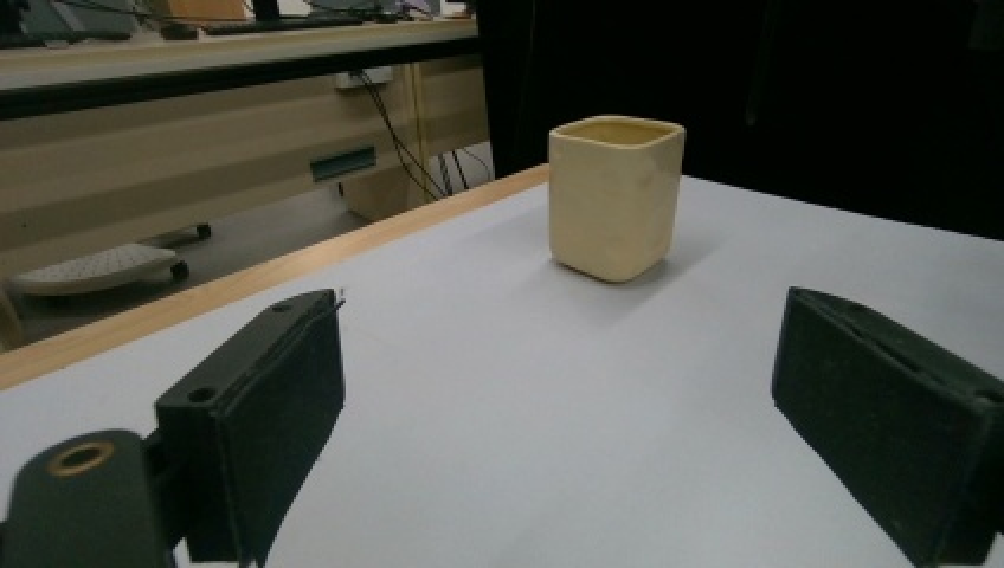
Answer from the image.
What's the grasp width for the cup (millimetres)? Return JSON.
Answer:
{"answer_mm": 99}
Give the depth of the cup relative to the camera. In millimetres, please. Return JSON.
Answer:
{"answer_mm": 361}
